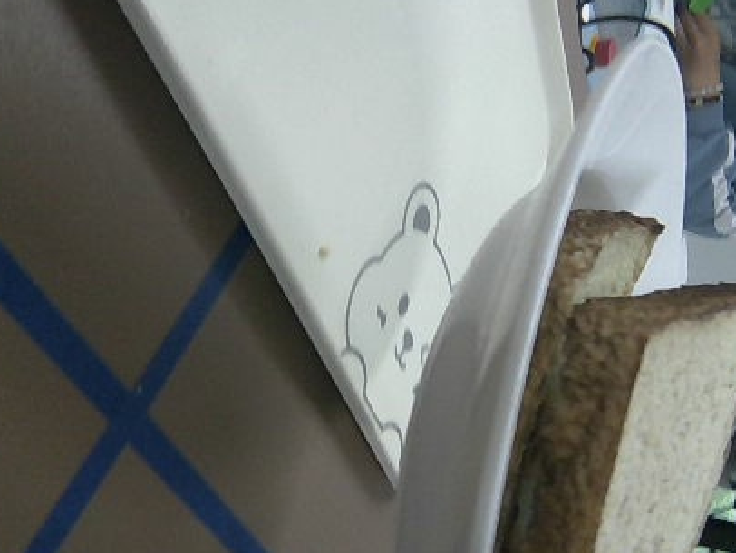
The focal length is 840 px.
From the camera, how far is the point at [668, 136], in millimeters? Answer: Looks like 253 mm.
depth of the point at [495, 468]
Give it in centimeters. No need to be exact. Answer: Depth: 14 cm.
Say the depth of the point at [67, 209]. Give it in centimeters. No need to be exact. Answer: 21 cm, roughly.
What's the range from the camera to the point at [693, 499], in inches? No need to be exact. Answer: It's about 7 in away.
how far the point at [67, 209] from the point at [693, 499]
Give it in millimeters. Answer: 162 mm or so.
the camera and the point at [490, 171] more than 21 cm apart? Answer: yes
